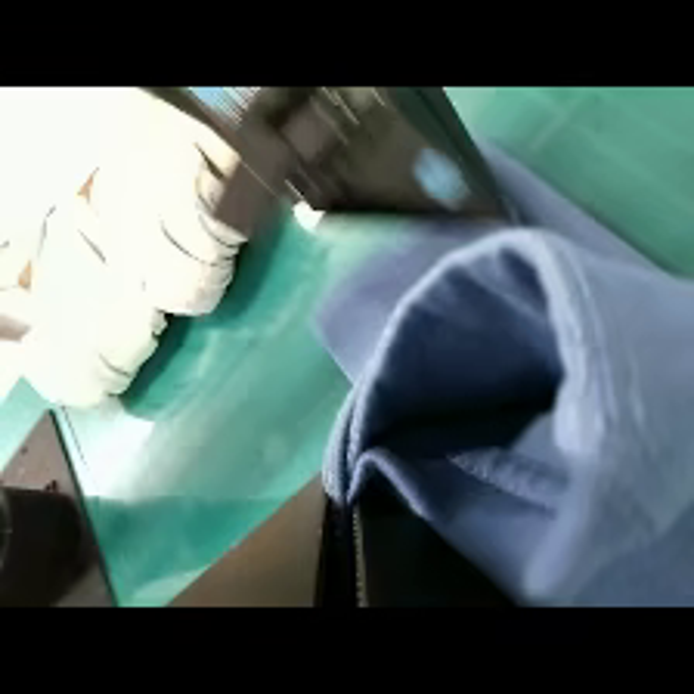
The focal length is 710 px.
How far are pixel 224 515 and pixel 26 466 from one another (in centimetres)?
32.8

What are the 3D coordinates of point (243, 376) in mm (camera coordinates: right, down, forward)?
(-45, -7, 550)

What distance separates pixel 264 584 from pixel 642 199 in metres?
0.338

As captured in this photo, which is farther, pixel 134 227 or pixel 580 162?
pixel 134 227

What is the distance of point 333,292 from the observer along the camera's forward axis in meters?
0.499

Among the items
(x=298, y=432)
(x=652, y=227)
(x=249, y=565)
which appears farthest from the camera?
(x=298, y=432)

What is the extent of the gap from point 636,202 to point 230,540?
0.346 meters

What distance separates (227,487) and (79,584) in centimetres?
21.3

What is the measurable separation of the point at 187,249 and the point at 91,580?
0.312 metres

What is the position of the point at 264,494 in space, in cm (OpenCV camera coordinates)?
(-2.6, 7.8, 51.0)

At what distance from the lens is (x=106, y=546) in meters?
0.633

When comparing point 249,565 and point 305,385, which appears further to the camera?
point 305,385

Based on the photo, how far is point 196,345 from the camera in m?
0.599

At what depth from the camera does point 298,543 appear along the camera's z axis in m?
0.126

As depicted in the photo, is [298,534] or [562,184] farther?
[562,184]

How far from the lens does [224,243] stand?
21.12 inches

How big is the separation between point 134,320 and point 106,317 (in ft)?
0.087

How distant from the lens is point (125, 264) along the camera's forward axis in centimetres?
58.1

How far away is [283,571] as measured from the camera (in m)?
0.115

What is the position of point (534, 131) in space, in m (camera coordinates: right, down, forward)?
(0.137, -0.149, 0.417)

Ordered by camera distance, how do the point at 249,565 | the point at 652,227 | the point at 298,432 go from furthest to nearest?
1. the point at 298,432
2. the point at 652,227
3. the point at 249,565

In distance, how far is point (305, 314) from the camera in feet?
1.692

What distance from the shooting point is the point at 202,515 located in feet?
1.812
